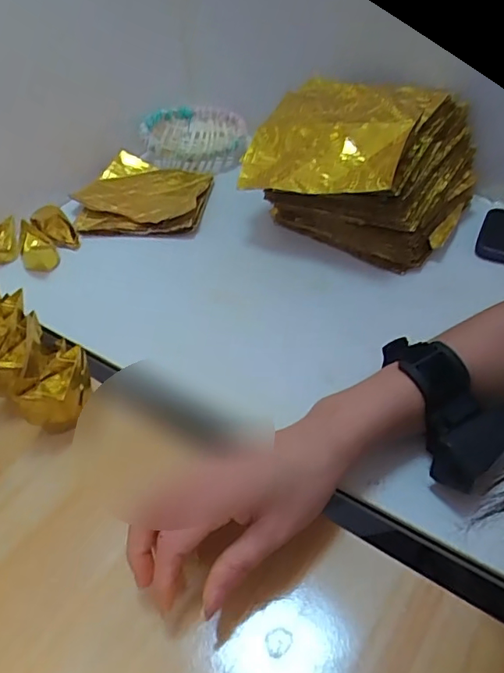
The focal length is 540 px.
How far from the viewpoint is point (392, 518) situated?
341mm

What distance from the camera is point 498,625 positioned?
11.67 inches

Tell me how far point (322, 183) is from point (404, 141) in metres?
0.074

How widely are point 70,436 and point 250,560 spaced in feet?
0.594

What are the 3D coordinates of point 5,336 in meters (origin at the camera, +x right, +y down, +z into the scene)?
(-0.191, 0.000, 0.417)

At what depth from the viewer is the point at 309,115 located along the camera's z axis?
50.5 centimetres

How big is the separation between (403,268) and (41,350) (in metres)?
0.324

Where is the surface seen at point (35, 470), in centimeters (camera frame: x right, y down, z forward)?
(-15.6, 9.6, 38.7)

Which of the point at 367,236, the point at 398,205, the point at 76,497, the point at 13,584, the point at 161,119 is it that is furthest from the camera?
the point at 161,119

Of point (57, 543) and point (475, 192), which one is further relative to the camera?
point (475, 192)

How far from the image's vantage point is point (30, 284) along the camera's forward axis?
20.57 inches

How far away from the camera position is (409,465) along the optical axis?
357 millimetres

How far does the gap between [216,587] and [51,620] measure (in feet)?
0.356

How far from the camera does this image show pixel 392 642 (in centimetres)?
29.8

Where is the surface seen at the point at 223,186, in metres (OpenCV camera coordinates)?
(-0.032, -0.171, 0.611)

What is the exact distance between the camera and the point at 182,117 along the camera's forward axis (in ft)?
2.266

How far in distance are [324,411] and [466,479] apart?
0.091 m

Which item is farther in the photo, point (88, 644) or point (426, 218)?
point (426, 218)

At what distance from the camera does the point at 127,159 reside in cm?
63.0

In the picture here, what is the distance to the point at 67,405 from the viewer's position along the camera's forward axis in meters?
0.382

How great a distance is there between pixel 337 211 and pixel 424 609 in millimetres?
334

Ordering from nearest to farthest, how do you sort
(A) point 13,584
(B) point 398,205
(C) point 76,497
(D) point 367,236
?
(A) point 13,584, (C) point 76,497, (B) point 398,205, (D) point 367,236

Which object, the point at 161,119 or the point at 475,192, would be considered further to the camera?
the point at 161,119
